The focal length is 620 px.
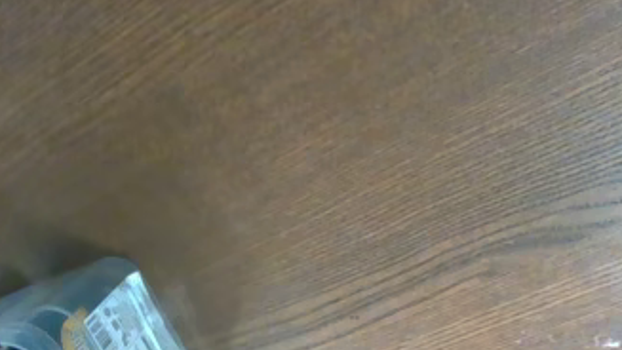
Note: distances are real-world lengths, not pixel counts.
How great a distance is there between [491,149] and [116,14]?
0.200m

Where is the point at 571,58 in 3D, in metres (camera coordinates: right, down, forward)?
(0.116, -0.052, 0.274)

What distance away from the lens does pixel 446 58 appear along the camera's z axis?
0.286 metres

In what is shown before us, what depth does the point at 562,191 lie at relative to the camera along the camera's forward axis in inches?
11.62

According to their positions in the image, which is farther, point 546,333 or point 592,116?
point 546,333

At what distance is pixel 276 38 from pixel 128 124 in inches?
3.82

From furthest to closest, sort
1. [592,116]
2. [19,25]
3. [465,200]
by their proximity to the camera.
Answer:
[19,25]
[465,200]
[592,116]

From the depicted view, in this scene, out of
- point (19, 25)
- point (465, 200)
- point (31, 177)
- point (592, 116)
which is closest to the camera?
point (592, 116)

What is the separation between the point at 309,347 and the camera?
1.166 feet

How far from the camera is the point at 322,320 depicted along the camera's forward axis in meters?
0.348

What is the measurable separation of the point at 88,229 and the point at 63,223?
1.6 centimetres

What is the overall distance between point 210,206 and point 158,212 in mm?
32

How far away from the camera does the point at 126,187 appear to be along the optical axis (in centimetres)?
34.6

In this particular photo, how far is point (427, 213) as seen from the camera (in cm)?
31.3

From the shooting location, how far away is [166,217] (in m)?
0.347

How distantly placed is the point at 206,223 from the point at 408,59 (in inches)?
5.58

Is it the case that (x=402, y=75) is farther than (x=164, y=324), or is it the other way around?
(x=164, y=324)

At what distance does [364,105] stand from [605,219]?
126mm

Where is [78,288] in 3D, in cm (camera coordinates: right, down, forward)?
(-12.5, 6.1, 33.5)

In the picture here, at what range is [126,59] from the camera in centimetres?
32.0

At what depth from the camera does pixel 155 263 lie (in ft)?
1.177

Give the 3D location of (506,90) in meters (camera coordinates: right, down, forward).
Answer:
(0.091, -0.039, 0.285)

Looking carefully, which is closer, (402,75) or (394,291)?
(402,75)
